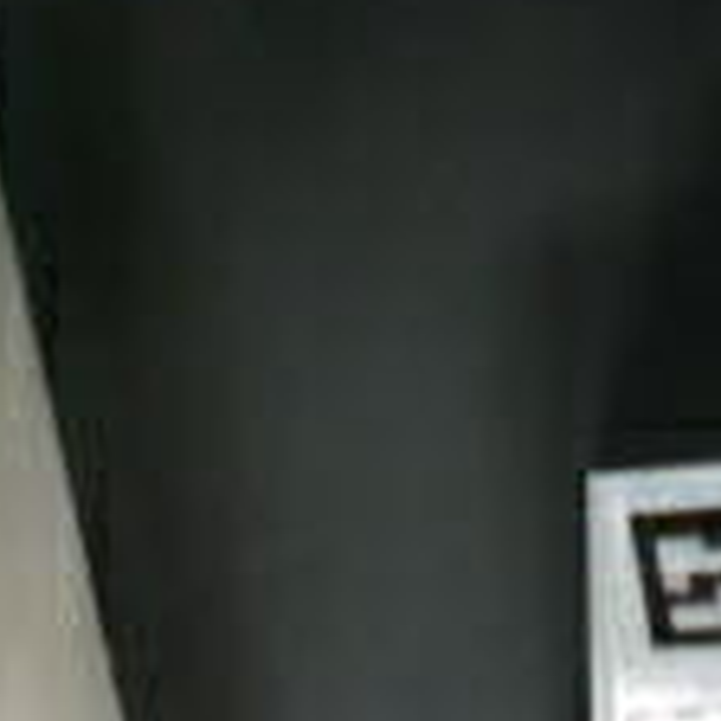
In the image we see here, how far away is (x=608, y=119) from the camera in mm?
112

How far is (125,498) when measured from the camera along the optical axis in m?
0.127

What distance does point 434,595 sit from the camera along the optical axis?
0.406 ft

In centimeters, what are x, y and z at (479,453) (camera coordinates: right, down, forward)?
(1.4, 0.6, 12.0)

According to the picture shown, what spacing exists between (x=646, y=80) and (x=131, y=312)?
0.061 metres

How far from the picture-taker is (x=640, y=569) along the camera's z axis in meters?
0.105

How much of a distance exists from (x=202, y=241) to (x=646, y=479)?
0.054 metres

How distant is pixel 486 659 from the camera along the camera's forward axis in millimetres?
124

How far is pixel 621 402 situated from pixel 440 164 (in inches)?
1.04

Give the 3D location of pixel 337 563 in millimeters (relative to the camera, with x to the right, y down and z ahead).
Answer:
(-3, 14, 125)

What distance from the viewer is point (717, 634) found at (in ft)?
0.312

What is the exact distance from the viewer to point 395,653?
0.126 meters

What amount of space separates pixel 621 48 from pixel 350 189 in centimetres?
3.2

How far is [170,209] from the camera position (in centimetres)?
12.0

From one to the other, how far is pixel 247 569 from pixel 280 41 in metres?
0.036

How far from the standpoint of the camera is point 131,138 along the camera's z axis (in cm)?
11.9

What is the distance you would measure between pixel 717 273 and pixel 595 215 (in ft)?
0.048

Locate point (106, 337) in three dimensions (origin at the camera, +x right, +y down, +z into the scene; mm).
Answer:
(-29, -1, 123)
